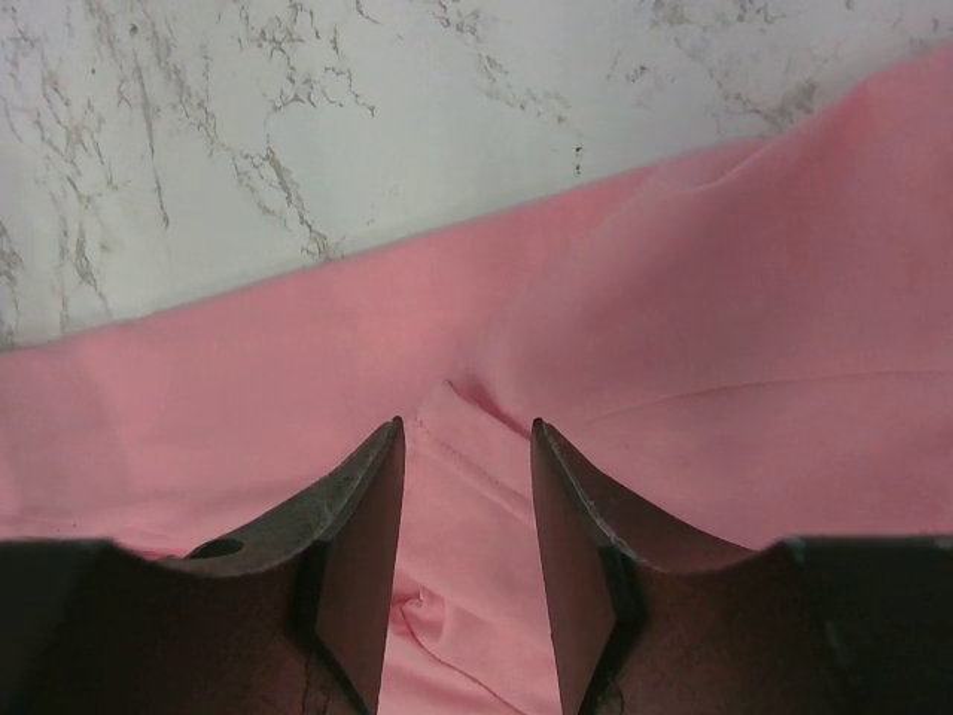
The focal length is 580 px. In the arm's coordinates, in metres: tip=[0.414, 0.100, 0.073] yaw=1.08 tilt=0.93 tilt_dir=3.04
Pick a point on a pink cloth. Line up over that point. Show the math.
Pink cloth: pixel (725, 316)
Going straight down, the gripper lands at: (536, 417)
Gap right in the picture ~ 0.058 m
Gap up in the picture ~ 0.031 m
Picture right, in the arm's axes = (cos(yaw), sin(yaw)) = (cos(1.08), sin(1.08)) = (0.471, 0.882)
Picture up, in the arm's axes = (-sin(yaw), cos(yaw)) = (-0.882, 0.471)
Move = gap right * picture right + gap up * picture up = 0.058 * (0.471, 0.882) + 0.031 * (-0.882, 0.471) = (0.000, 0.066) m
New position = tip + move = (0.414, 0.100) + (0.000, 0.066) = (0.414, 0.166) m
Length of the move = sqrt(0.000**2 + 0.066**2) = 0.066 m
Lined up before the move (within 0.02 m)? 0.066 >= 0.02, so no
